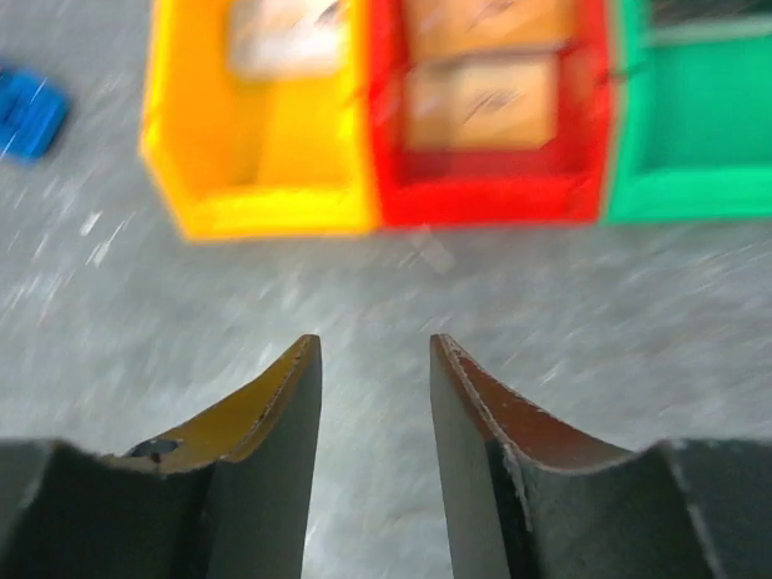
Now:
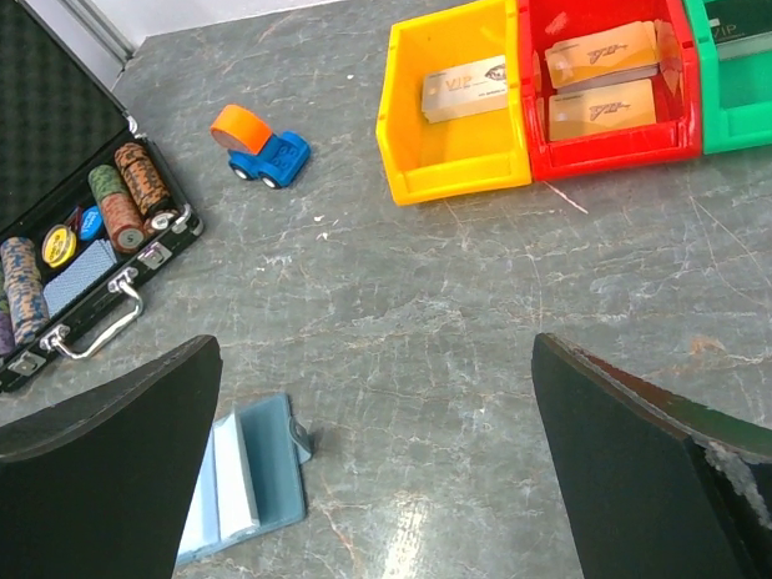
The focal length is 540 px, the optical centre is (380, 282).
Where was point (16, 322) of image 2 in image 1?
out of view
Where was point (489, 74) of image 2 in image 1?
[326, 17]
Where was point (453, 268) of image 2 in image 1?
[275, 332]
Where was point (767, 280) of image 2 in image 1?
[647, 397]
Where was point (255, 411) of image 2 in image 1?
hidden
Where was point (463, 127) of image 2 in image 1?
[290, 103]
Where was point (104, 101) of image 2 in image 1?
out of view
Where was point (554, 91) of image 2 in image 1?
[419, 60]
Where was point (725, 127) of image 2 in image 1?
[634, 198]
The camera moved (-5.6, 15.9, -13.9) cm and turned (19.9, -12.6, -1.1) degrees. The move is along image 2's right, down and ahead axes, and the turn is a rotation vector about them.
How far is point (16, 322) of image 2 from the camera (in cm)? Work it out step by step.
In image 1: out of view, so can't triangulate
Estimated depth ≈ 58.3 cm
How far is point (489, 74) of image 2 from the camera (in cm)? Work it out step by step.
In image 1: (326, 17)
Lens distortion: small
Without the rotation = (326, 17) rotated by (-19.9, 12.6, 1.1) degrees = (449, 223)
Shift in y = 223 - 74 = 149 px
Pixels from centre = 223 - 282 = -59 px
Depth = (focal length * move down - pixels from centre * move ahead) / shift = (540 * 15.9 - (-59) * (-13.9)) / 149 = (8586 - 820.1) / 149 = 7765.9 / 149 = 52.1 cm
